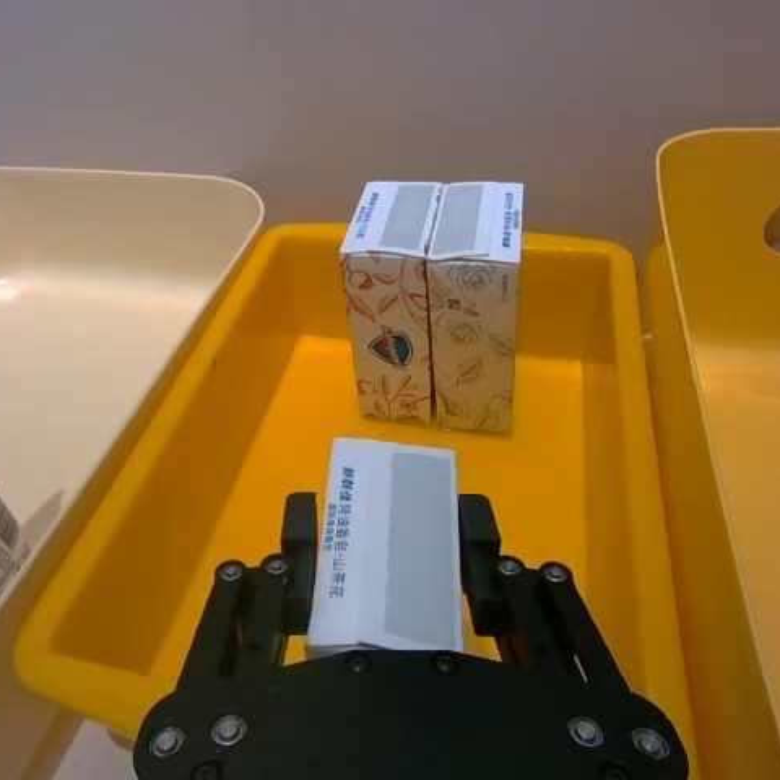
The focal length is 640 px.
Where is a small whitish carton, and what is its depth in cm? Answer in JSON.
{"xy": [390, 551], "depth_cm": 15.2}
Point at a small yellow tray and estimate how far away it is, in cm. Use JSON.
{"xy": [176, 506], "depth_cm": 24.6}
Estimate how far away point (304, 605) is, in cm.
14.4
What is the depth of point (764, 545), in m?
0.261
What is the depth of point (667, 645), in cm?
16.6
